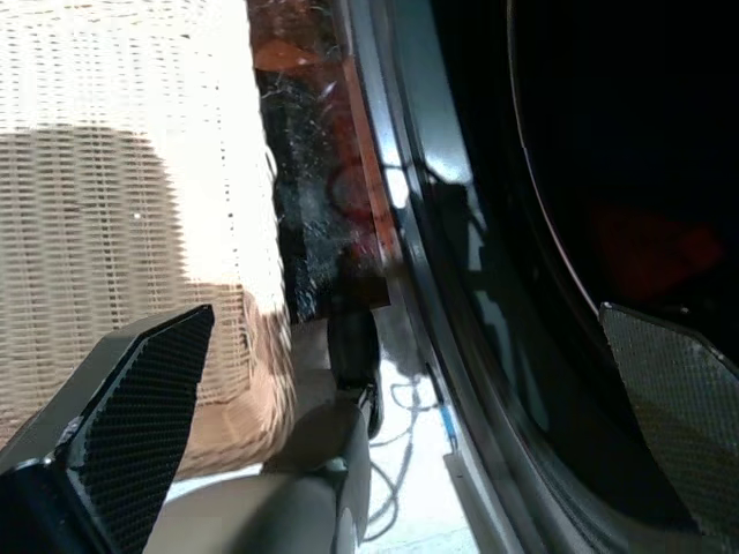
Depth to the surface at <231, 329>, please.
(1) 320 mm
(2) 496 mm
1
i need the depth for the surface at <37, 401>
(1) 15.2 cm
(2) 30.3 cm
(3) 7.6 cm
2
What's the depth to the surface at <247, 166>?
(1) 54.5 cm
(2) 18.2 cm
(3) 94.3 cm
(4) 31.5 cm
4
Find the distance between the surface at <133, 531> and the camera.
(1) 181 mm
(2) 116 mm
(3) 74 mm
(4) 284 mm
3
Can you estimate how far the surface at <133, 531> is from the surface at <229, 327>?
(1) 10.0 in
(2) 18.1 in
1
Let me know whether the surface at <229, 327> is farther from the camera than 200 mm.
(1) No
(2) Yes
2
